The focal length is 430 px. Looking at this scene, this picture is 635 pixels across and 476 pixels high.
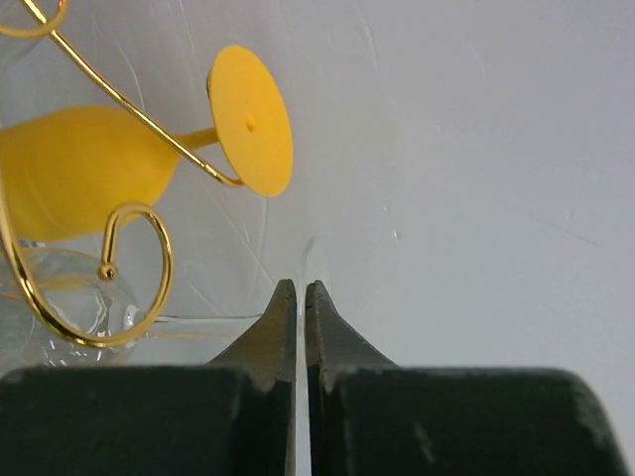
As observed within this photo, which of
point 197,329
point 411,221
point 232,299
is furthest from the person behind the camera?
point 197,329

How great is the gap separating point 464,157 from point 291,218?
0.144 metres

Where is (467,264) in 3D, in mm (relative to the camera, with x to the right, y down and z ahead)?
(110, 19, 317)

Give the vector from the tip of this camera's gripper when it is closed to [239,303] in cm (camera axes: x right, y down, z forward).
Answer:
(-6.9, 4.6, 25.8)

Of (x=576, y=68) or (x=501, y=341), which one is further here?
(x=501, y=341)

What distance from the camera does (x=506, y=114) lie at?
0.920 feet

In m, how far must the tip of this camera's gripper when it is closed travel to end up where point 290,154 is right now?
0.114

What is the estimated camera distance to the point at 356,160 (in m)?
0.325

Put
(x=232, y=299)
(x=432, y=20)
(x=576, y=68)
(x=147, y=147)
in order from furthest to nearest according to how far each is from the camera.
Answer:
(x=232, y=299)
(x=432, y=20)
(x=576, y=68)
(x=147, y=147)

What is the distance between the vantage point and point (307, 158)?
0.339 m

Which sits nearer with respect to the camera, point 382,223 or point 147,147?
point 147,147

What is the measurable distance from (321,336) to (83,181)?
0.202 m

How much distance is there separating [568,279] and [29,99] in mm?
510

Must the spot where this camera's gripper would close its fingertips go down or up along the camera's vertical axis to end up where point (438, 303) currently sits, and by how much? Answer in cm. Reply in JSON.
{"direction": "down", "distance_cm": 3.4}

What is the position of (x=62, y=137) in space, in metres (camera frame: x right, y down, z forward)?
(-0.143, -0.056, 0.235)

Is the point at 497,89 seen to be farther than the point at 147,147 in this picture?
Yes

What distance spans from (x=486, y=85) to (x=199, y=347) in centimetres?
35.6

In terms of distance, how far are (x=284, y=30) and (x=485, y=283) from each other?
0.783 feet

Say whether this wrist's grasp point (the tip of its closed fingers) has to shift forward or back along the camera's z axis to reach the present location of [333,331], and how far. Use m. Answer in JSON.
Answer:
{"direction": "back", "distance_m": 0.052}

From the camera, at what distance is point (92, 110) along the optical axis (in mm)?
242

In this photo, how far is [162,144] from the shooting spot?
23.7cm

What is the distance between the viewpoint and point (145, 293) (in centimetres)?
44.0

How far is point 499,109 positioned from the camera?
28.1 cm

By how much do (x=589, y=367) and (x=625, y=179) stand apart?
0.440ft

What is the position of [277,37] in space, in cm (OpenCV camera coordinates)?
(-3.0, -15.1, 32.0)

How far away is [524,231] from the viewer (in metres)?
0.297

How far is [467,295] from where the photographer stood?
324 mm
